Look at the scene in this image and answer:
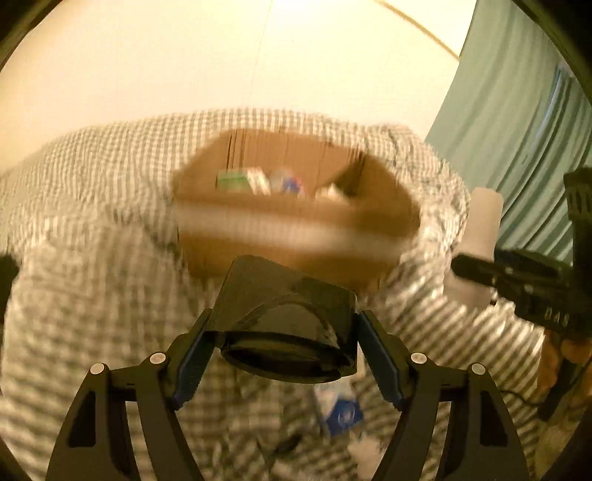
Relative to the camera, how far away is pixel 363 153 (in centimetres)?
38.3

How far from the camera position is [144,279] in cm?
23.0

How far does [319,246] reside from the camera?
24.2 cm

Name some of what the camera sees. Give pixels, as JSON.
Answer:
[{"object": "white light", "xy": [481, 218]}, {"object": "green curtain", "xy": [525, 122]}]

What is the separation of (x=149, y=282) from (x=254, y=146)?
28.9 centimetres

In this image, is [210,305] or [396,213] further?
[210,305]

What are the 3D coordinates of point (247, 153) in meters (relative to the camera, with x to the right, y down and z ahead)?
(-0.075, -0.180, 0.384)

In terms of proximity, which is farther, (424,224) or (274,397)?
(424,224)

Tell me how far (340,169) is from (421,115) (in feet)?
1.909

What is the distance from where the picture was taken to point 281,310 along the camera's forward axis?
92 mm

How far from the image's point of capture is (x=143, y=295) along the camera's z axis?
0.219 meters

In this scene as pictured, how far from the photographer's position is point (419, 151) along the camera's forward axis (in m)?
0.600

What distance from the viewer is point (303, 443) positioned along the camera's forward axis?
20.4 centimetres

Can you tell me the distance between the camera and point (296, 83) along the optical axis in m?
0.498

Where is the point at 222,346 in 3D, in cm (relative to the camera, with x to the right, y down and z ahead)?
(-2.9, 4.2, 9.1)

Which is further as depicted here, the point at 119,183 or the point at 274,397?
the point at 119,183

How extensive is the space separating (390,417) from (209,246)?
31.1 cm

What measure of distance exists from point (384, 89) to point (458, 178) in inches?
15.80
